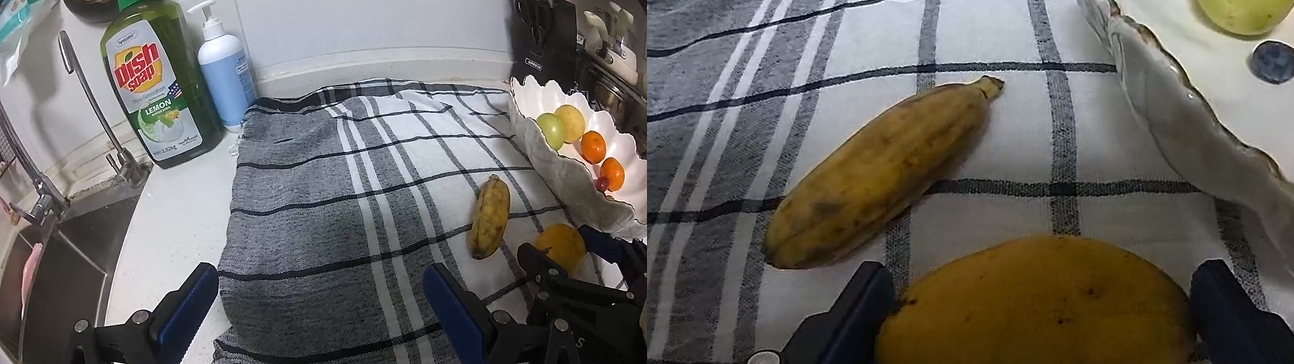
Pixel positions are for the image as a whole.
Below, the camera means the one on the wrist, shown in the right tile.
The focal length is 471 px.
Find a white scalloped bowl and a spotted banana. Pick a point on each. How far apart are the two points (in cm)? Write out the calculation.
White scalloped bowl: pixel (1187, 102), depth ≈ 9.0 cm
Spotted banana: pixel (882, 175), depth ≈ 13.4 cm
Gap across the image ≈ 7.8 cm
Depth gap = 13.4 - 9.0 = 4.4 cm
Straight-line distance = sqrt(gap across the image^2 + depth gap^2) = sqrt(7.8^2 + 4.4^2) = 9.0 cm
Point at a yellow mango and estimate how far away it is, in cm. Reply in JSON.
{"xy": [1036, 340], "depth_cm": 9.0}
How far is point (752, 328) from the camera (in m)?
0.12
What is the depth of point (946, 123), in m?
0.15
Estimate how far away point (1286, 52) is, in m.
0.17
